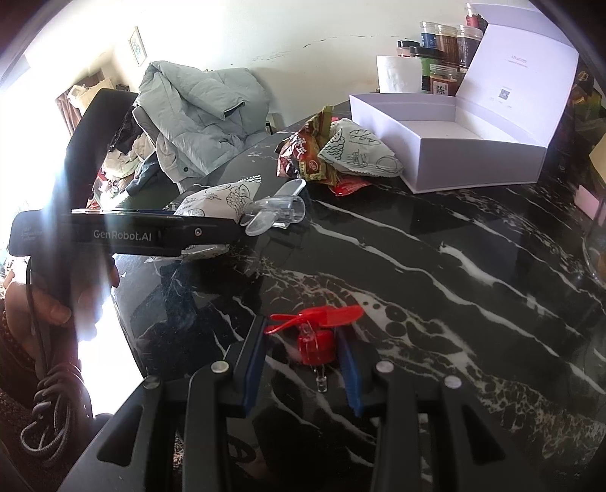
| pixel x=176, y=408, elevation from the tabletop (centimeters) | 6.4 |
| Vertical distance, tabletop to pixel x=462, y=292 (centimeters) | 0.0 |
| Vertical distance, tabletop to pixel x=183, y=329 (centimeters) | 0.0 |
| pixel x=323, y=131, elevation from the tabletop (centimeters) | 5.6 |
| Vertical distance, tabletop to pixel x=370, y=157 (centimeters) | 3.2 |
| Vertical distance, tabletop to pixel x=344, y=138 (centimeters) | 5.1 |
